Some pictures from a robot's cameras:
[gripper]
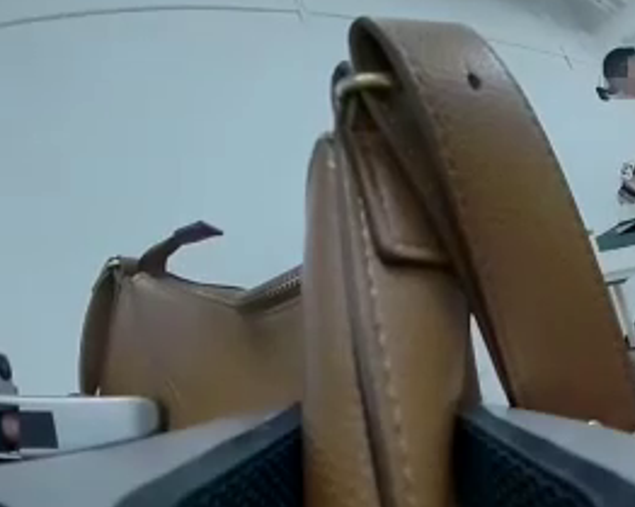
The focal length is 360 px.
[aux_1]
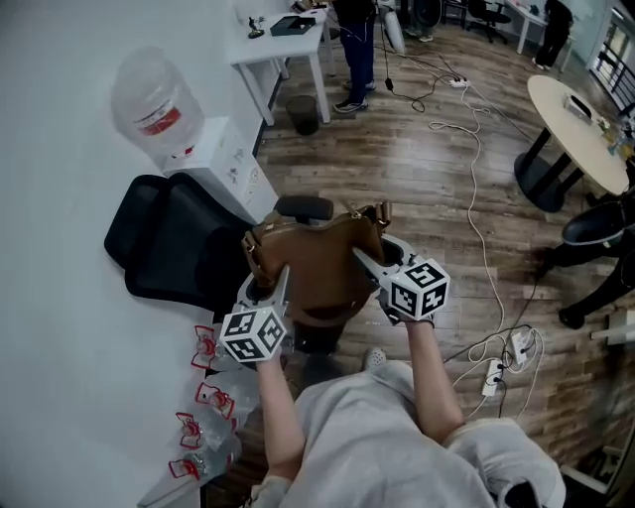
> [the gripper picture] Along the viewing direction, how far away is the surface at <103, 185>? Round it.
93 cm.
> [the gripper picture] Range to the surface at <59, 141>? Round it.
90 cm.
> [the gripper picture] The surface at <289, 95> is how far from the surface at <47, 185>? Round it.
80 cm.
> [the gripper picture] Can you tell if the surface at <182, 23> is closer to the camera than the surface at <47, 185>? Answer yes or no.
No.
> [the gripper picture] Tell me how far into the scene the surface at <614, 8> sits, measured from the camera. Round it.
261 cm.
